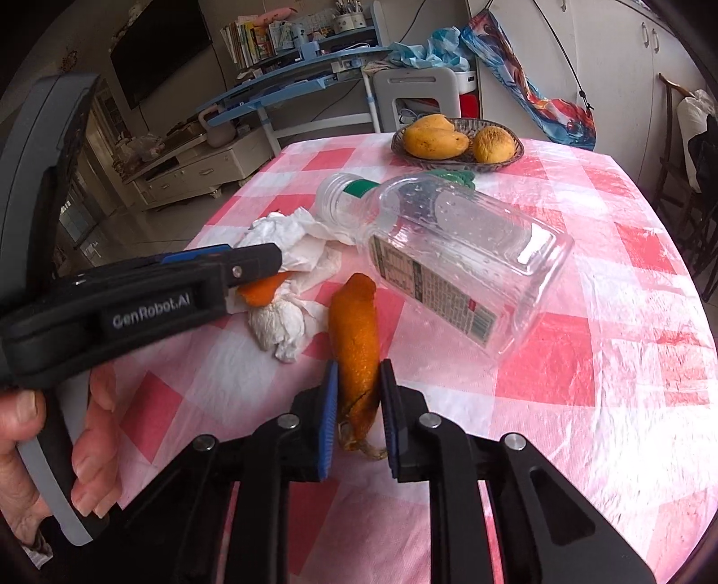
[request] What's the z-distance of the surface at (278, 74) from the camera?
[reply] Approximately 0.698 meters
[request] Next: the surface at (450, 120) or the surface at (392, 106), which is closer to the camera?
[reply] The surface at (450, 120)
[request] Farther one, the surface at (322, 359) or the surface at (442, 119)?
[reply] The surface at (442, 119)
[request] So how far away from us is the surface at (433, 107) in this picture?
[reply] Approximately 0.820 meters
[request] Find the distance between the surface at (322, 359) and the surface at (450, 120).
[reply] Approximately 0.302 meters
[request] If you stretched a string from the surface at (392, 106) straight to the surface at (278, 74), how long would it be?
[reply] Approximately 0.466 meters
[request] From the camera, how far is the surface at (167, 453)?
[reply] Approximately 0.118 meters
